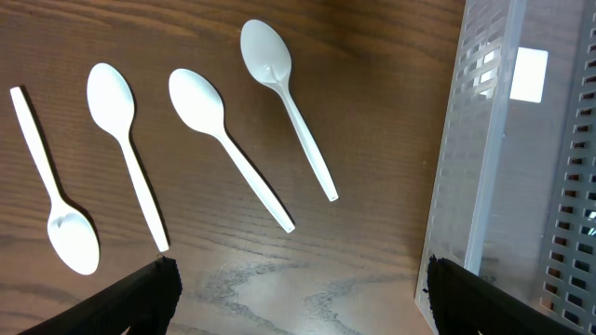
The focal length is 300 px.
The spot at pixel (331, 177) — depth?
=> Roughly 26.1 centimeters.
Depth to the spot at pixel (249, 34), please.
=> The spot at pixel (249, 34) sits about 25.5 centimeters away.
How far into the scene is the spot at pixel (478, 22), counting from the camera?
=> Approximately 22.8 centimeters.
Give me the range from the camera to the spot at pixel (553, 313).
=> About 25.5 centimeters from the camera.
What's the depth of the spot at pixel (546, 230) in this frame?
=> It's roughly 26.1 centimeters from the lens.
